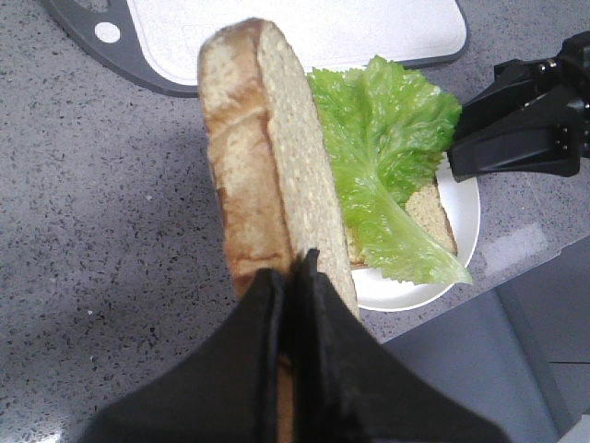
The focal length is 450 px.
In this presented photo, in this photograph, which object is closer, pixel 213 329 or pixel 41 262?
pixel 41 262

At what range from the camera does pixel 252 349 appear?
0.260ft

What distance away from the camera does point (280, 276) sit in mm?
114

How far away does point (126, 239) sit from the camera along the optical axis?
26.7 centimetres

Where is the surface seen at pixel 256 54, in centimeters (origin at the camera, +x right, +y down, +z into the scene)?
(-1.0, -3.9, 12.1)

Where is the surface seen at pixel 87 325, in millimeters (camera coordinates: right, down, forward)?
(-113, 67, 246)

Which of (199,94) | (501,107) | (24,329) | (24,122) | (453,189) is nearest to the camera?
(199,94)

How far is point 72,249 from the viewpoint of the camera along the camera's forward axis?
0.254 m

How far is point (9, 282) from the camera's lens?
0.781ft

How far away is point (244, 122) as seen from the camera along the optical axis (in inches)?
4.66

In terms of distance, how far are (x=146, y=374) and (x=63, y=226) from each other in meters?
0.094

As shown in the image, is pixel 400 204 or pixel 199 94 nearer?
pixel 199 94

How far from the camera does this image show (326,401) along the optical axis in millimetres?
71

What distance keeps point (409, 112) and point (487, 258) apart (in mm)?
149

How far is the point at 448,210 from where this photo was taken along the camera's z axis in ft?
1.166

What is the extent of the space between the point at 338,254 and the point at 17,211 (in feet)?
0.597

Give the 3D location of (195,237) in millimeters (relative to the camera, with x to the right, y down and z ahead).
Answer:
(-62, 23, 282)

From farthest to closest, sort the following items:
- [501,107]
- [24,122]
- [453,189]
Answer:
1. [453,189]
2. [501,107]
3. [24,122]

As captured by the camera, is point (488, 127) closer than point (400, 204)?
Yes

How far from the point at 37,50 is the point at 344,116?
0.195 meters

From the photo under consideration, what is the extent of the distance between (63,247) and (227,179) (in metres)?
0.178

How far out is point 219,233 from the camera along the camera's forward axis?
289 millimetres

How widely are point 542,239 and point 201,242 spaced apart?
294 mm
